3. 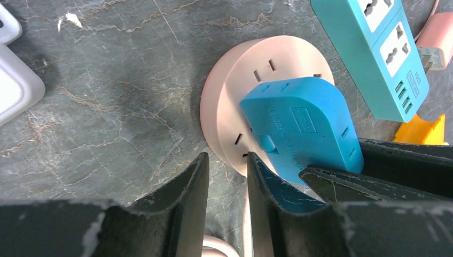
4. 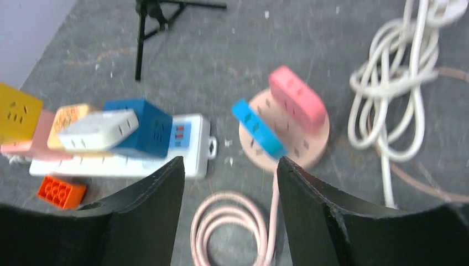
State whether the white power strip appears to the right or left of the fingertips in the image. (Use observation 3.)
left
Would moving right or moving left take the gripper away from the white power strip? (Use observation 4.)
right
